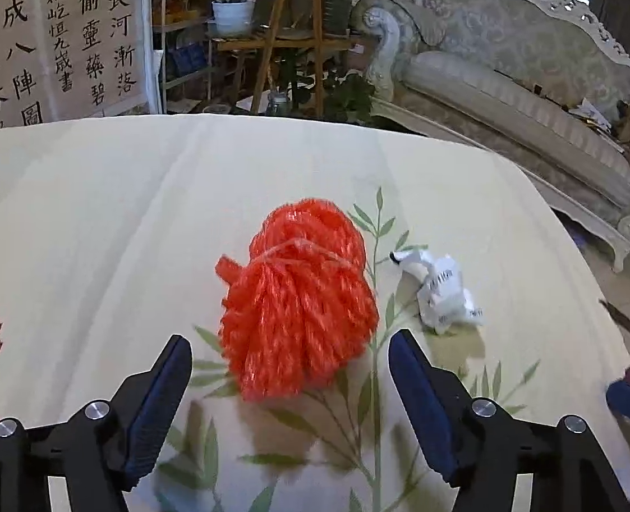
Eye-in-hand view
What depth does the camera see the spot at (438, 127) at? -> It's about 1476 mm away.
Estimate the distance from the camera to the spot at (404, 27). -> Somewhere near 1285 mm.
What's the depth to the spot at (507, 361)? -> Roughly 151 mm.
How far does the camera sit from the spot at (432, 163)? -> I'd say 272 mm.
